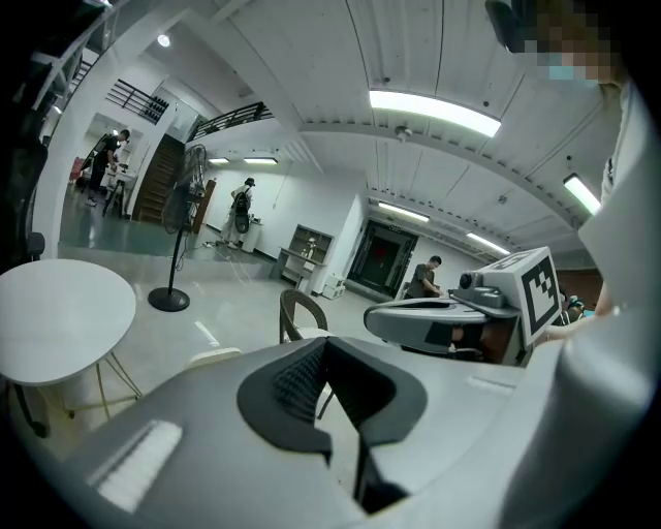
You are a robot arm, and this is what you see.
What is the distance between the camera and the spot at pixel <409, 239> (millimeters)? Its depth is about 4663 mm.
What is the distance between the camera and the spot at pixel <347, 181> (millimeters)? Approximately 3079 mm.
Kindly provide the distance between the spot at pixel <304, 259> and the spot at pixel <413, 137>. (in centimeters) roughly 254.7 cm
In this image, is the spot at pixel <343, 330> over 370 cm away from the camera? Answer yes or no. No
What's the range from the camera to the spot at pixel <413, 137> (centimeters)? I'd estimate 151.0 cm.
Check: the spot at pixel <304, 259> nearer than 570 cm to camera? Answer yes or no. Yes
